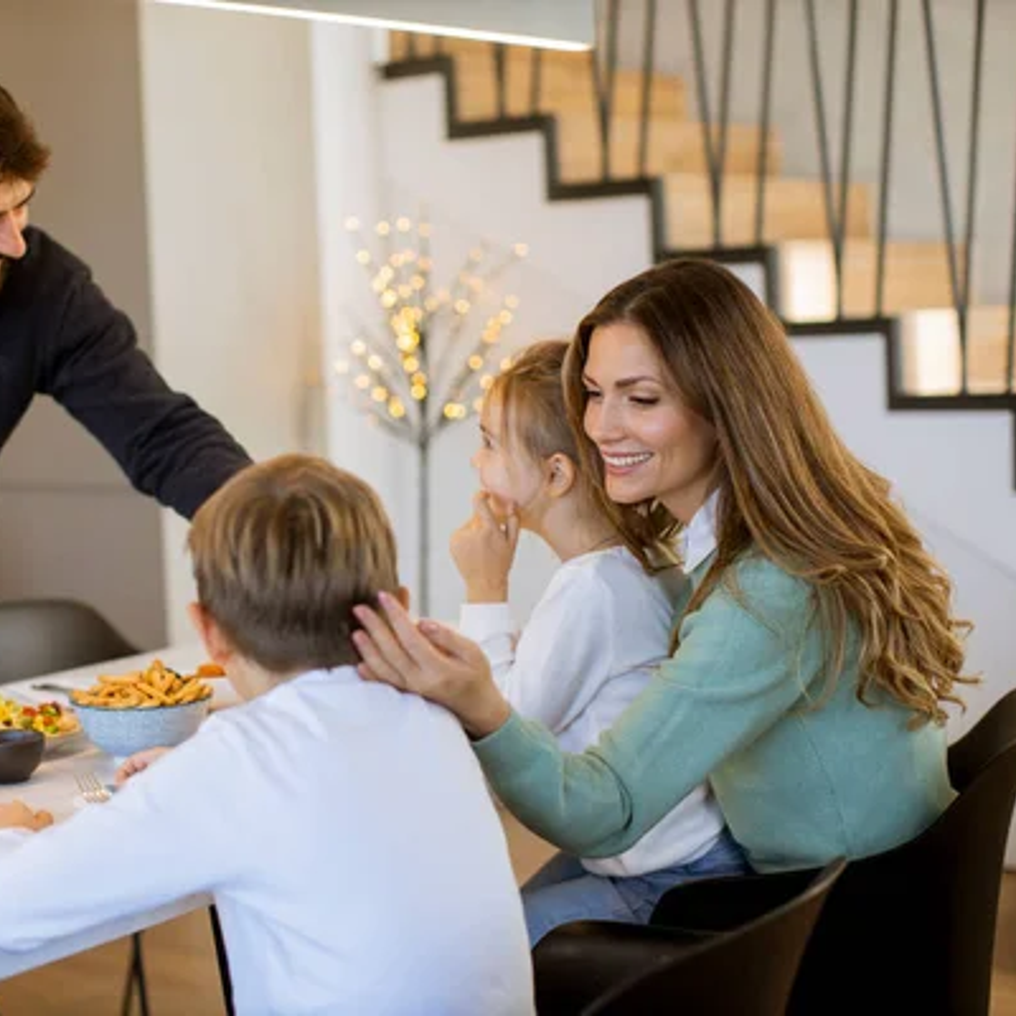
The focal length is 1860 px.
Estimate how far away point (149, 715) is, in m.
2.221
